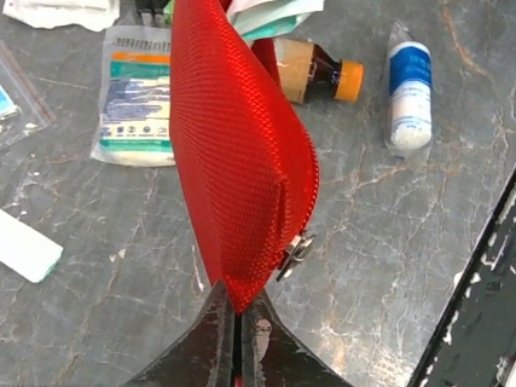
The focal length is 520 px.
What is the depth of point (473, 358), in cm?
34.6
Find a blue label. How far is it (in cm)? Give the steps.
Pixel: (410, 62)
Edge pixels: (390, 70), (430, 68)
Size in the image = √((430 − 390)² + (70 − 68)²) = 40 px
Actual size ≈ 2.9 cm
Depth = focal length × actual size ÷ size in the image = 520 × 2.9 ÷ 40 = 37.7 cm
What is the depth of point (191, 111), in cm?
12.6
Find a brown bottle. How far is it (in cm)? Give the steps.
Pixel: (322, 78)
Edge pixels: (319, 45), (319, 97)
Size in the image = 97 − 45 = 52 px
Actual size ≈ 3.7 cm
Depth = focal length × actual size ÷ size in the image = 520 × 3.7 ÷ 52 = 37.0 cm
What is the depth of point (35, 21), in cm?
42.9
